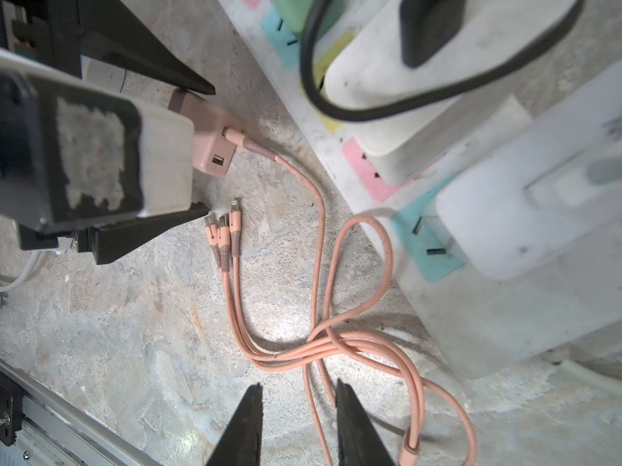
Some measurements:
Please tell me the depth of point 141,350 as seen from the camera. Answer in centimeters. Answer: Around 22.8 cm.
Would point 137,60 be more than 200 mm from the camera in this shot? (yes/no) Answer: No.
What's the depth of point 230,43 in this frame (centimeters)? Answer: That's 19.7 cm.
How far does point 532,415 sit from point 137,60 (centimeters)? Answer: ~25.7 cm
